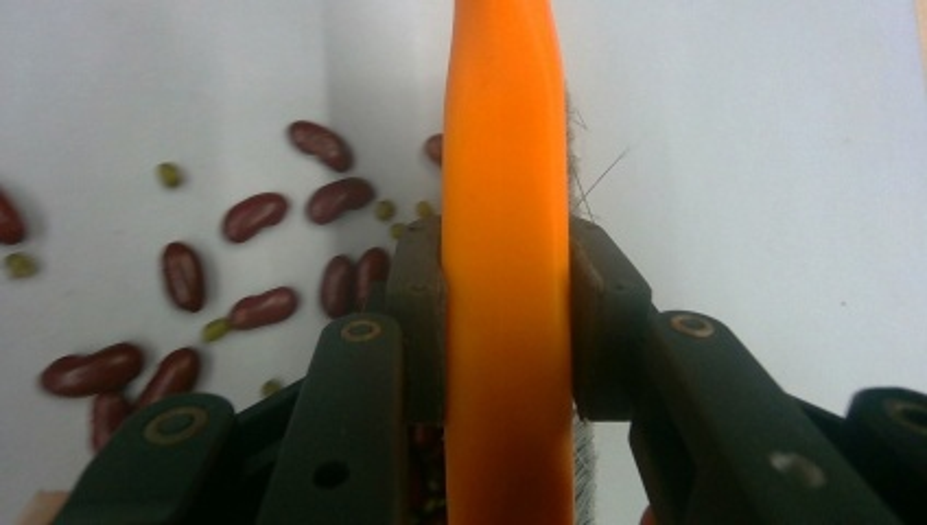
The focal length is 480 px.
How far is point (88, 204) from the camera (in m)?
0.097
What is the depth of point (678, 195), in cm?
16.7
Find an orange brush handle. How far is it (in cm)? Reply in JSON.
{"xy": [506, 206], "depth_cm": 7.0}
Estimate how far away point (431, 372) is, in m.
0.070
